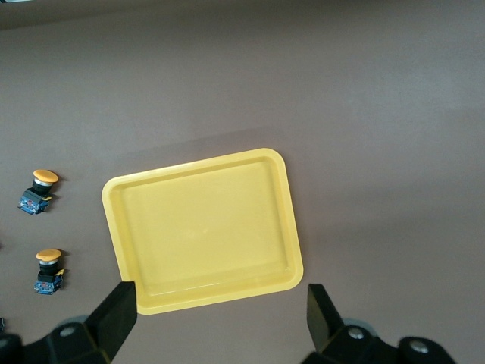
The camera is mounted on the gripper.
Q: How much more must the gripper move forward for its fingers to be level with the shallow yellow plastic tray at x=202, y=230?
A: 39.0 centimeters or so.
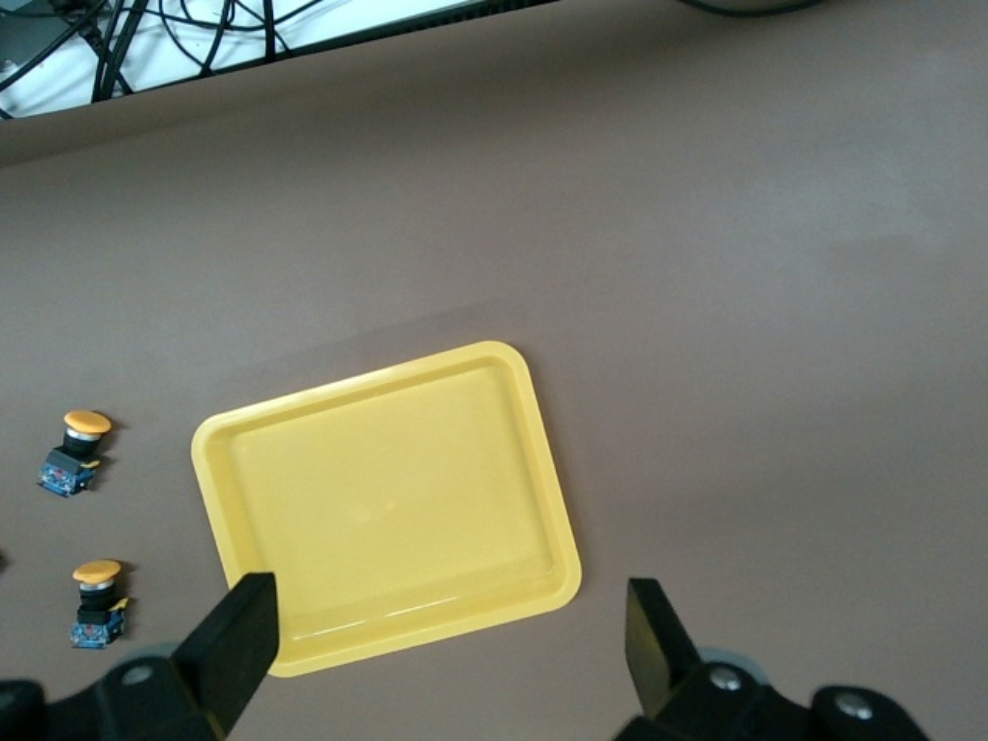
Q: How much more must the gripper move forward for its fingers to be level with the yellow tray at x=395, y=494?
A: 42.3 centimeters or so.
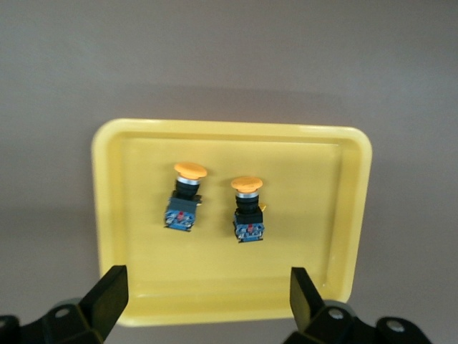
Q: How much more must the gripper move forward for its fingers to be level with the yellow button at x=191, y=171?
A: 16.7 centimeters or so.
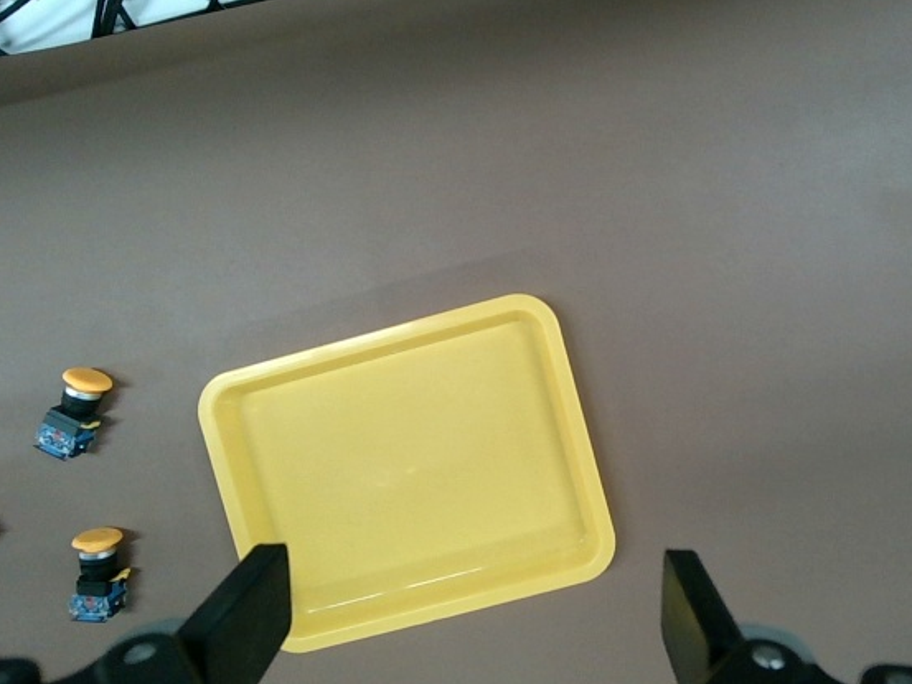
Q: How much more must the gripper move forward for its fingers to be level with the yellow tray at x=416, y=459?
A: 42.3 centimeters or so.
